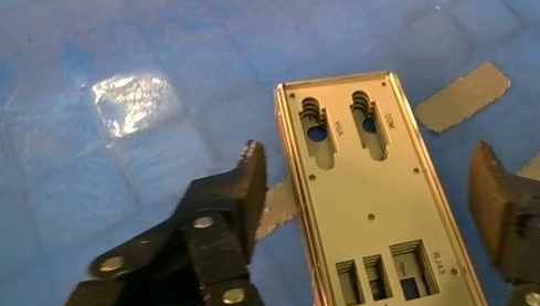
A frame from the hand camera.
Question: How far off is the spot at column 171, row 27 from the spot at column 509, row 107? In inches, please. A rough figure will do. Number only.
Answer: 8

Question: Tell me the distance from the camera to the spot at column 277, row 2. In inches, please. A rough figure will do. Number only.
Answer: 11

Question: What depth does the camera see the spot at column 215, row 42 at? In inches, please. A rough figure will do. Number only.
Answer: 11

Question: Would you say the spot at column 462, row 12 sits under 20 inches away from the camera?
Answer: yep

Question: What's the distance from my viewpoint to the spot at column 60, row 114? In inches, please. A rough figure will do. Number only.
Answer: 10

Question: Looking at this photo, what's the depth of the spot at column 509, row 107? In inches, please. A rough figure will do. Number only.
Answer: 10

